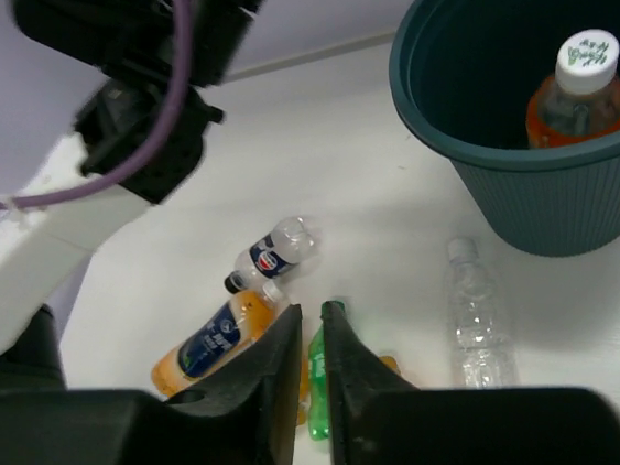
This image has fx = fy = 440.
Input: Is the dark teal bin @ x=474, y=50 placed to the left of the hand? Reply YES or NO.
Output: NO.
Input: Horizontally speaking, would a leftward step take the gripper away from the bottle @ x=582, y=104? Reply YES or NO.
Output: YES.
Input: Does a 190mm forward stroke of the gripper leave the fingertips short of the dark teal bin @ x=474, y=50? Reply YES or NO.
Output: YES.
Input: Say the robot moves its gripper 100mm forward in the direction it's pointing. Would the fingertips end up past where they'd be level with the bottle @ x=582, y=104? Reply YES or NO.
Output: NO.
